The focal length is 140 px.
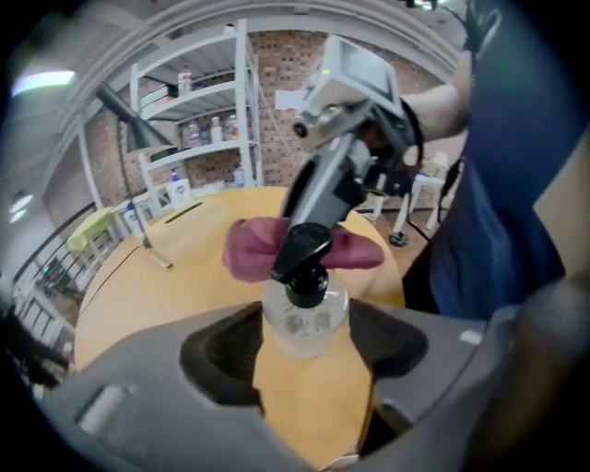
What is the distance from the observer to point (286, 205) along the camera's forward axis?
146mm

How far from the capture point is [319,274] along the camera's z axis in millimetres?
75

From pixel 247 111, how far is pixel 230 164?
59.2 cm

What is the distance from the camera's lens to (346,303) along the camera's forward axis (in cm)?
8.6

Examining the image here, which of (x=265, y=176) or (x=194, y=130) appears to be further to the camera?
(x=265, y=176)

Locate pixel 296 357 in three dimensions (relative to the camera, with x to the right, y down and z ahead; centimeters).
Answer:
(-0.5, 14.8, 13.4)

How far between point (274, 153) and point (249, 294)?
1502 millimetres

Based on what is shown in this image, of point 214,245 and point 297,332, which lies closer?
point 297,332

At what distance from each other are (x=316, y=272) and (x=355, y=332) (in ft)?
0.168

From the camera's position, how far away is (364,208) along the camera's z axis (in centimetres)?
176.3

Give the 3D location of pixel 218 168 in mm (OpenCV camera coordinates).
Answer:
(-923, -743, 1349)

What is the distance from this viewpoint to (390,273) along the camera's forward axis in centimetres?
22.9

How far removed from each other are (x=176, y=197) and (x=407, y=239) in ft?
5.865

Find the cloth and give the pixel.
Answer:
(249, 249)

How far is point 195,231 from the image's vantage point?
0.986 ft

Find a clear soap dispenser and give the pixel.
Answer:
[304, 318]

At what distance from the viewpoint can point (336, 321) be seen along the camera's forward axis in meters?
0.078

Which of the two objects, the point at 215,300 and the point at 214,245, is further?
the point at 214,245

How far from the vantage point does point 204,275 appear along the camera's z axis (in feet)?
0.760
